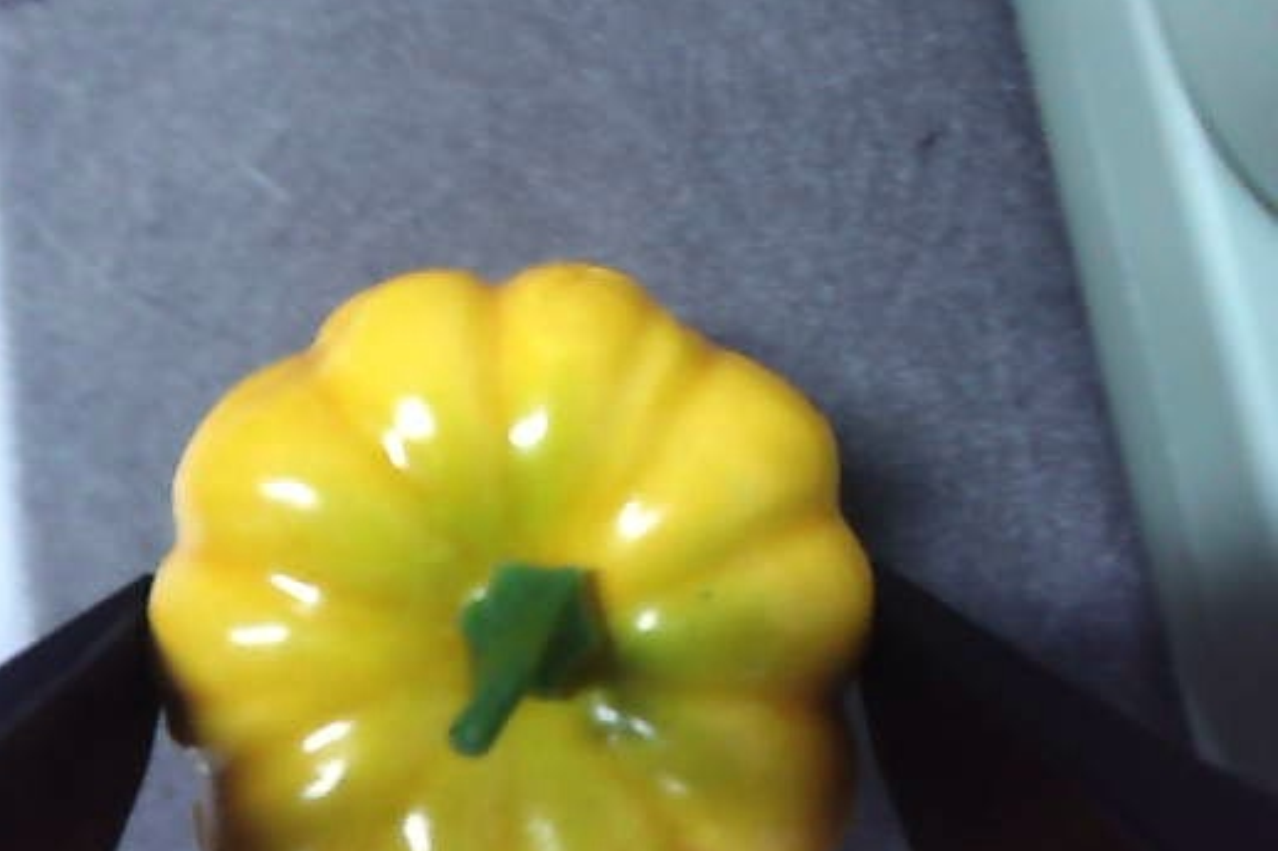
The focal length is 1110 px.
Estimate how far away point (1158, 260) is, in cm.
11.5
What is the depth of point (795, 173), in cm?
16.5
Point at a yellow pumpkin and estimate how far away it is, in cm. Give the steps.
Location: (514, 595)
Edges: (154, 600), (867, 600)
Size in the image = 867 - 154 = 713 px
Actual size ~ 6.6 cm
Distance from the camera = focal length * actual size / size in the image = 1110 * 6.6 / 713 = 10.3 cm
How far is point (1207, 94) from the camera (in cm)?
10.5
